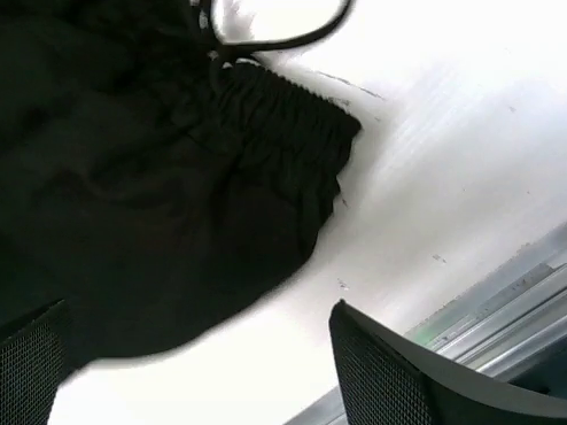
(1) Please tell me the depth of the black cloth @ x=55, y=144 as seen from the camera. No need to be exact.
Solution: Approximately 24 cm
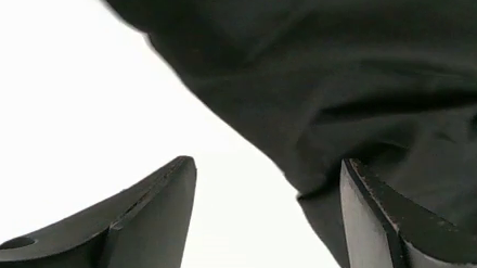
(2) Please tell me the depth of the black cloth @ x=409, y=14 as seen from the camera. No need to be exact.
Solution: Approximately 22 cm
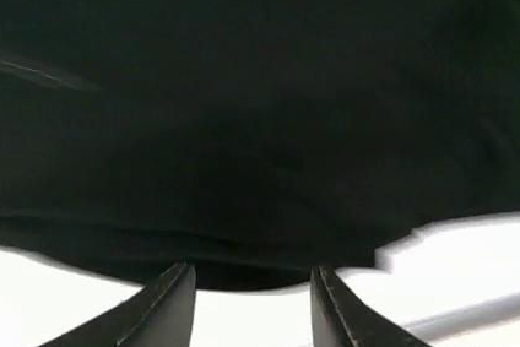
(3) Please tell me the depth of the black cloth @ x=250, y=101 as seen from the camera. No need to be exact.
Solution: Approximately 28 cm
